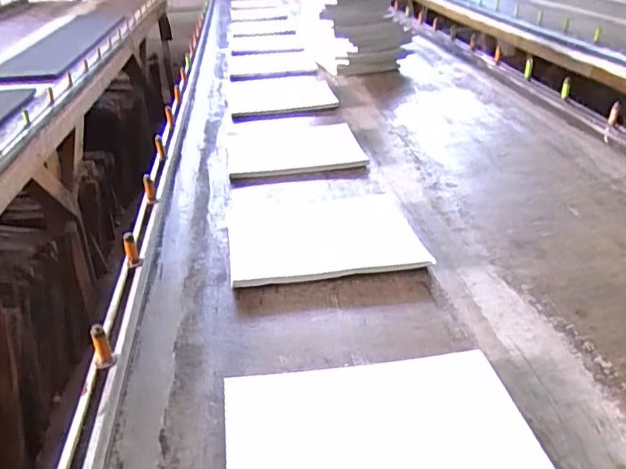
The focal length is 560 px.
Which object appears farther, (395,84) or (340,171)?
(395,84)

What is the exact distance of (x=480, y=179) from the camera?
1.02m

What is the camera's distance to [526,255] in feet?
2.59

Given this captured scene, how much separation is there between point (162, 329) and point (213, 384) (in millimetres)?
129

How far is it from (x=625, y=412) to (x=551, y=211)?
42.6cm

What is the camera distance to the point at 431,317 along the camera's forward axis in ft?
2.21

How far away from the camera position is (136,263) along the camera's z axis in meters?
0.74

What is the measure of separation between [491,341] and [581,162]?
59.9cm

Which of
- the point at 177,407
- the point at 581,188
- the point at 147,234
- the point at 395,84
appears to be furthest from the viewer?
the point at 395,84

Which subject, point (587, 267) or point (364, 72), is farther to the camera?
point (364, 72)

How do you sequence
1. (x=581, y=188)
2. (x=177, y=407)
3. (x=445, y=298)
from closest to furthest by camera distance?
1. (x=177, y=407)
2. (x=445, y=298)
3. (x=581, y=188)

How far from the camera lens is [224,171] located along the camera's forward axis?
1121 mm

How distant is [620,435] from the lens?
0.51 metres

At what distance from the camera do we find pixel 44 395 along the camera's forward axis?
162.7 cm

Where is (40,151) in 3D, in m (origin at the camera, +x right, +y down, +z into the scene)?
(-0.702, -0.215, 1.435)

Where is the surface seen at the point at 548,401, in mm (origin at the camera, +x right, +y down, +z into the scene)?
(233, 165, 552)

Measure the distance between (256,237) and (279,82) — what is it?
2.780 feet

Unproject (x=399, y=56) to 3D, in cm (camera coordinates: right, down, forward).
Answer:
(28.5, -58.6, 183.6)

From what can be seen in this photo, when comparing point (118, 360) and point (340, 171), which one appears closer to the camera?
point (118, 360)

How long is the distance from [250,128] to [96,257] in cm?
113.5

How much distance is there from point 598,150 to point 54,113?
4.912 feet

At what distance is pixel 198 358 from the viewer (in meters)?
0.63

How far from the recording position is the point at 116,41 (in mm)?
2682
